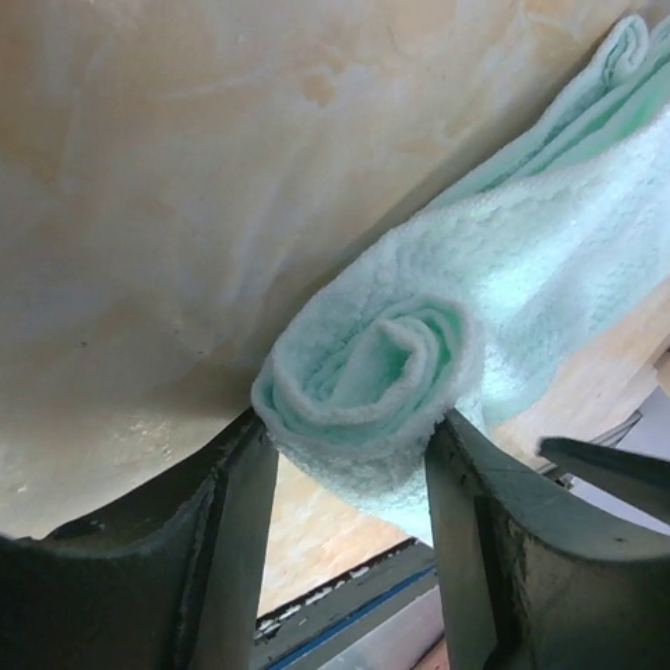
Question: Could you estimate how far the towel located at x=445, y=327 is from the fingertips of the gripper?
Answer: About 3.3 cm.

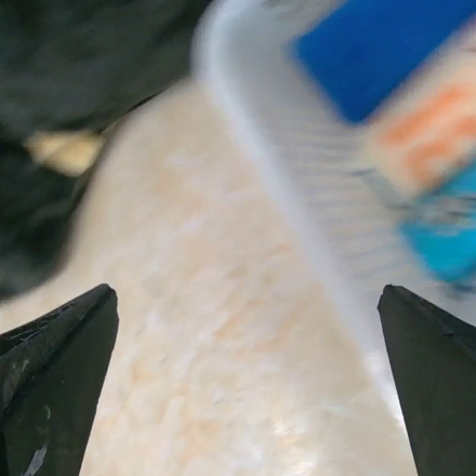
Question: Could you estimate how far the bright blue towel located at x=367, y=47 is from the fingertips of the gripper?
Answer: About 15.3 cm.

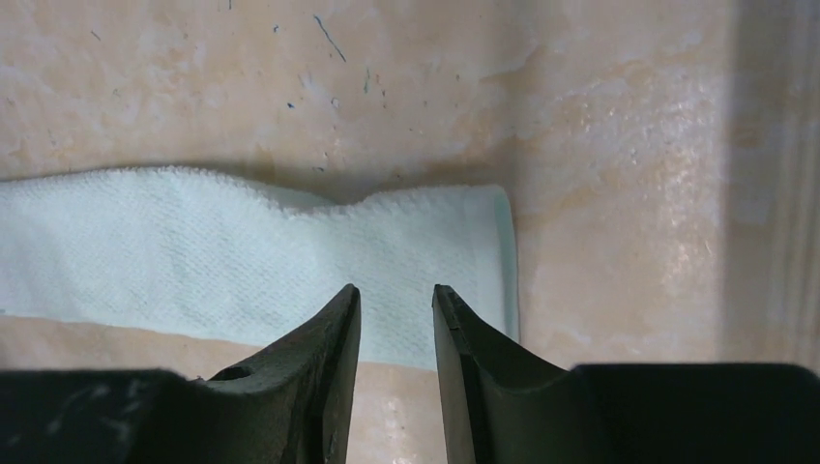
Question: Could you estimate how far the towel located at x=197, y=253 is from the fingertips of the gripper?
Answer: About 17.6 cm.

